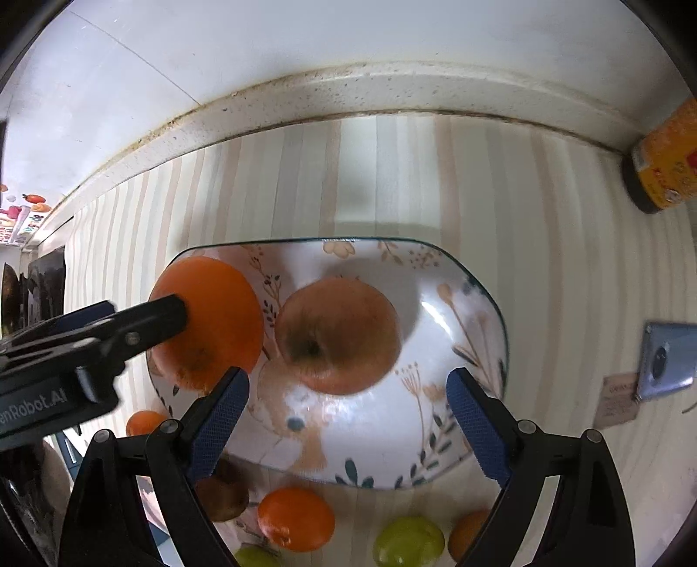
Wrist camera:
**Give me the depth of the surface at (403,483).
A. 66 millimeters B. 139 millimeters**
B

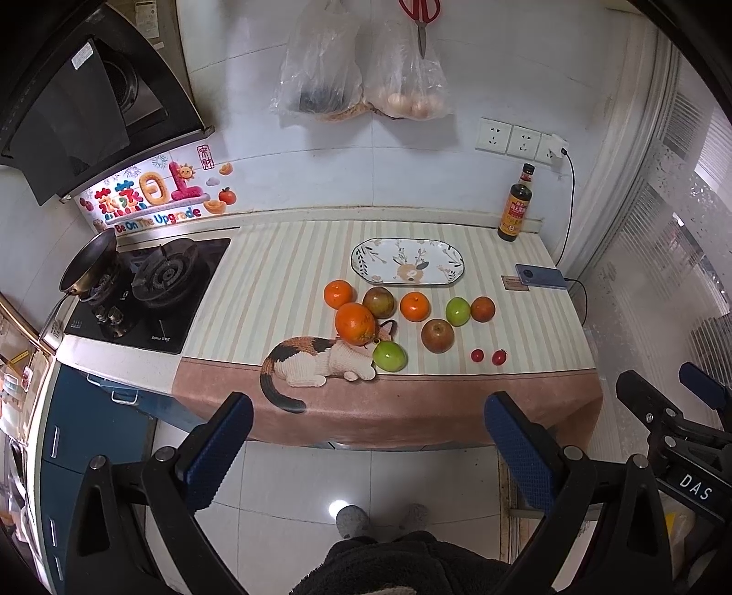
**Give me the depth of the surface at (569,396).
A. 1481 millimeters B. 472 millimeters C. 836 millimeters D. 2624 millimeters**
B

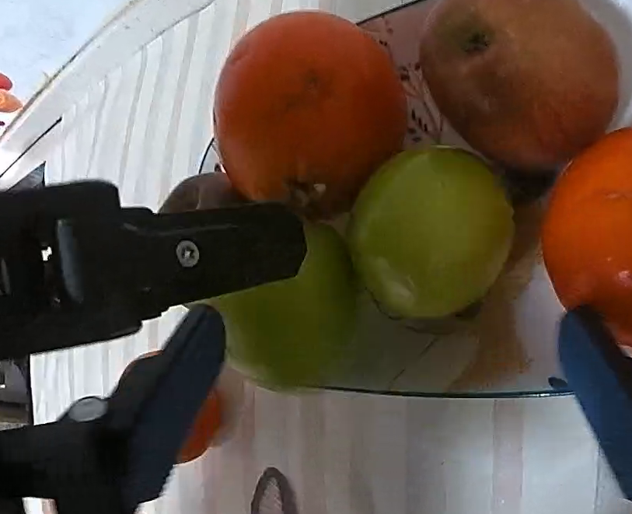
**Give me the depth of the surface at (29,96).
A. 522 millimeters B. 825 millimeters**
A

